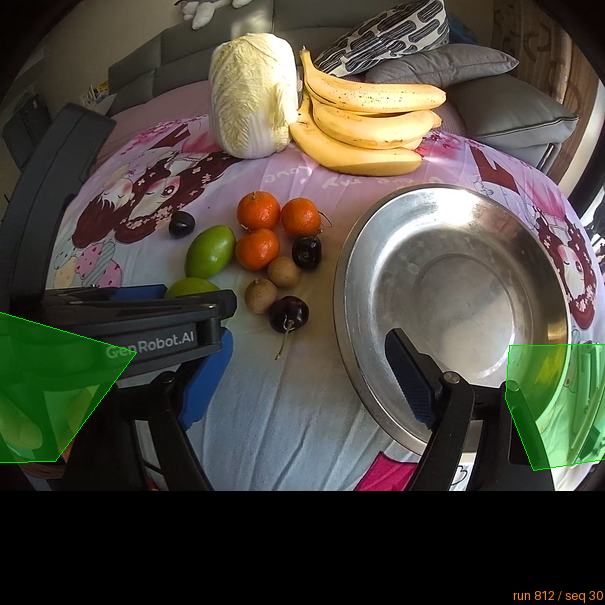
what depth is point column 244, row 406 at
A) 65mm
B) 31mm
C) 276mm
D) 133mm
D) 133mm
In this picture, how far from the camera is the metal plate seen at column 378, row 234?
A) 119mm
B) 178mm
B) 178mm
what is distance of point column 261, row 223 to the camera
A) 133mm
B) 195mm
B) 195mm
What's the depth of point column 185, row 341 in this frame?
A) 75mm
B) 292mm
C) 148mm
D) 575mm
A) 75mm
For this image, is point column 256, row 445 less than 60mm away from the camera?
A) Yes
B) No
B) No
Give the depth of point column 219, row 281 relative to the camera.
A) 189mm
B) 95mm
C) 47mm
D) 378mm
A) 189mm
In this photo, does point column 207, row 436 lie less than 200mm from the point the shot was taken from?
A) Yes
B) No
A) Yes
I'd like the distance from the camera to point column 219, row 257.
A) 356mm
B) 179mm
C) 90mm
B) 179mm
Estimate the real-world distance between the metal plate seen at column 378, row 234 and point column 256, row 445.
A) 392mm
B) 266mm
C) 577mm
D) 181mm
D) 181mm
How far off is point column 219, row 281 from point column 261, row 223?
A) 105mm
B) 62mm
B) 62mm
